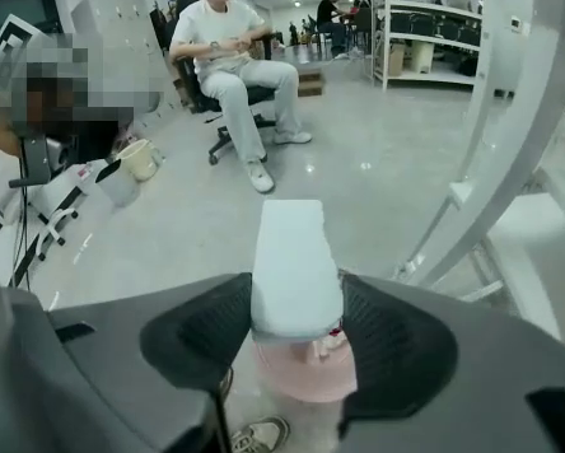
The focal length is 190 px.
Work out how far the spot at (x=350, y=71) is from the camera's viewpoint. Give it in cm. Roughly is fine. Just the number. 200
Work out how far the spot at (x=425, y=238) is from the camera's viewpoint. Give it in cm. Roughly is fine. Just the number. 46
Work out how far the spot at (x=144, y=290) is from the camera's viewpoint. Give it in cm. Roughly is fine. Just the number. 79
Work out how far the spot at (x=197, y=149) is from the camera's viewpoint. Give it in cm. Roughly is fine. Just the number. 150
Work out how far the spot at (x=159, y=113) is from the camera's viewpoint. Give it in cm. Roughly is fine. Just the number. 204
